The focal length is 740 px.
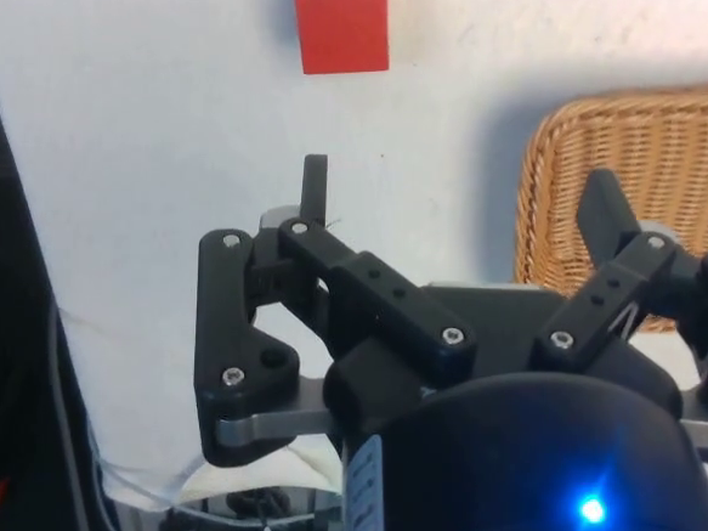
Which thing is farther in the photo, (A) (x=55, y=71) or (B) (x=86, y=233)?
(B) (x=86, y=233)

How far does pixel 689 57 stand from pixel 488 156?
0.456 feet

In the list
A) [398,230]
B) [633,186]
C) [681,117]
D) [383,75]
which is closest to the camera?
[681,117]

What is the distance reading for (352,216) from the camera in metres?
0.560

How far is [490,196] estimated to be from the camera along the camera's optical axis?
54.7 cm

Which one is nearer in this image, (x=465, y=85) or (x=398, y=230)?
(x=465, y=85)

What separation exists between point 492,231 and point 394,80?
5.88 inches

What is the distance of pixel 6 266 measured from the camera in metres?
1.080

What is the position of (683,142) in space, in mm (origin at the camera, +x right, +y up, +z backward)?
(222, 82, -499)

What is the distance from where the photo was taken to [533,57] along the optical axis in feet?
1.553

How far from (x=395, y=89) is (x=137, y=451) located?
48.8cm

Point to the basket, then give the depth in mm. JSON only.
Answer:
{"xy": [638, 158], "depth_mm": 507}

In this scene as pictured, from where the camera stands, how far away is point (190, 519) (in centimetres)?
83.9

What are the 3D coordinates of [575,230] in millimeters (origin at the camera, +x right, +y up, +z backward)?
(164, 26, -546)

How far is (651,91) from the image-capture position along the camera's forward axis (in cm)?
48.6

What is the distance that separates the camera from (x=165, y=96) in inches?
19.53

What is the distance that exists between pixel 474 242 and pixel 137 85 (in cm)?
26.9

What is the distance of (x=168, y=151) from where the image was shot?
0.524 metres
